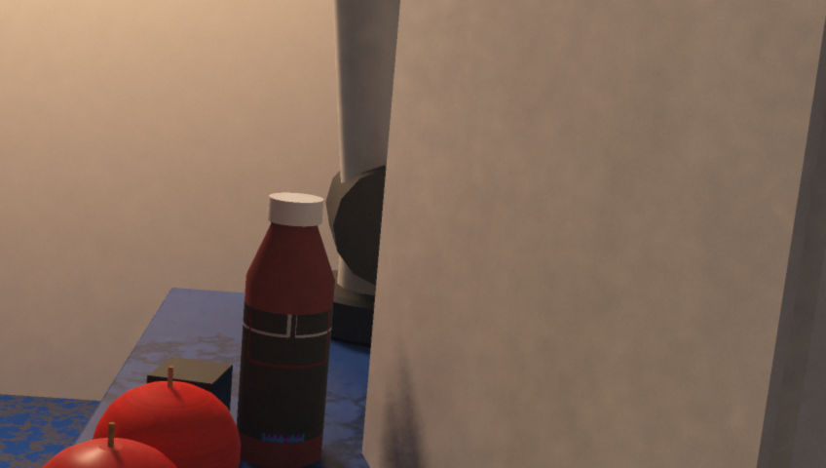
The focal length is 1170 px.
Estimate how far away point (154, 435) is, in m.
0.538
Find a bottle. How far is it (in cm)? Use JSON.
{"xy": [286, 338], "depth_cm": 63.1}
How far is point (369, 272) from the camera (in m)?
0.881
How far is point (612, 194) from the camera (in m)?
0.365
